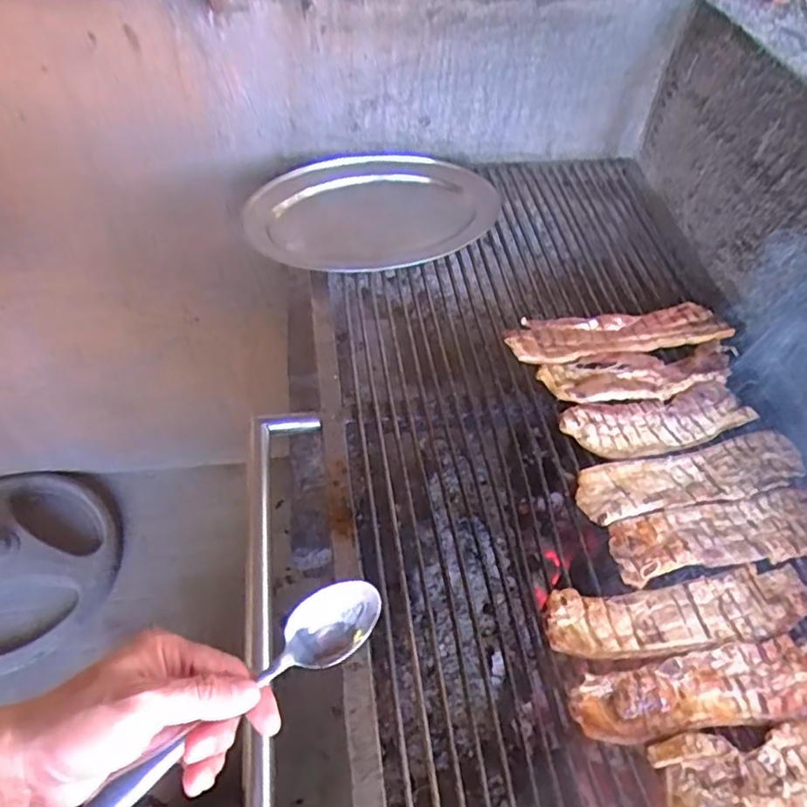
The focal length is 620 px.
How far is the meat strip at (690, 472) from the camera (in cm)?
67.6
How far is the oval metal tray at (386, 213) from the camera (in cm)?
92.8
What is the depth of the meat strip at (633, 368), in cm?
76.5
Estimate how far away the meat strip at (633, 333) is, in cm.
80.8
